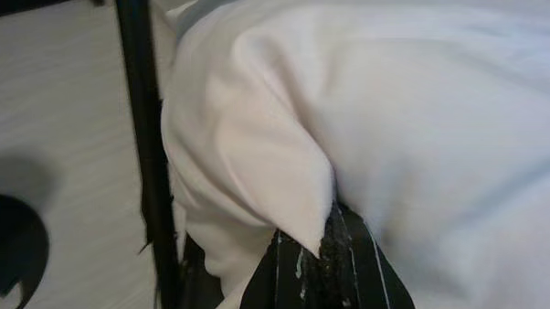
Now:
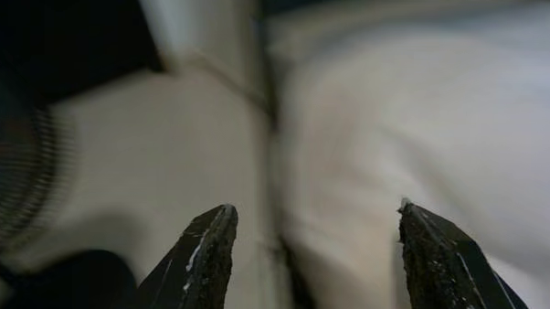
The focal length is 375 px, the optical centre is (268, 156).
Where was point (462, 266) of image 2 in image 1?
on the gripper
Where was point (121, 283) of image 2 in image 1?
[33, 231]
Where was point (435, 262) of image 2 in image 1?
on the gripper
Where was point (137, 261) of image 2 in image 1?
[51, 208]
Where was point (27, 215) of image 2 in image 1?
out of view
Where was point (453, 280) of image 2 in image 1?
on the gripper
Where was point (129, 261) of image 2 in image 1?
[42, 209]
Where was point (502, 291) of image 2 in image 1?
on the gripper
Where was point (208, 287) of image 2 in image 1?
on the gripper
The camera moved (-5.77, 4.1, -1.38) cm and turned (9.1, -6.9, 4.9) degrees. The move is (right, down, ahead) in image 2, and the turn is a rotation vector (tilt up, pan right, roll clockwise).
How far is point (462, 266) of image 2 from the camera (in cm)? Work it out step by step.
Match in image 1: it moves with the camera, so can't triangulate
Estimated depth ≈ 7.8 cm
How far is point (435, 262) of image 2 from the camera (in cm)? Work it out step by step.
Match in image 1: it moves with the camera, so can't triangulate
Estimated depth ≈ 8.5 cm
